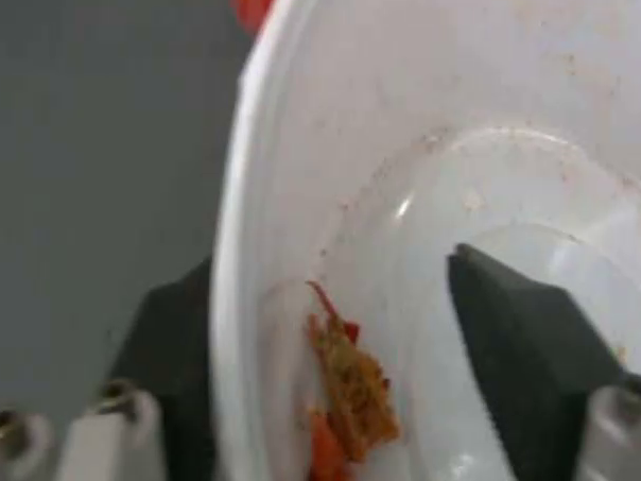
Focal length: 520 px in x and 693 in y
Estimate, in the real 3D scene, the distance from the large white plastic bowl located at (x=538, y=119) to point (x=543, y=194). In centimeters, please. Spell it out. two centimetres
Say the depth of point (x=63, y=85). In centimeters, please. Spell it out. twenty-one centimetres
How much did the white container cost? I can't tell what it cost from the photo.
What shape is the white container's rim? The visible part of the rim is curved, as on a round container.
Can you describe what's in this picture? A gripper with dark fingers straddles the rim of a white container that has some orange and brown food-like scraps inside, against a dark grey surface.
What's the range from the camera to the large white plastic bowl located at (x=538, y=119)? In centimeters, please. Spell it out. twenty-two centimetres
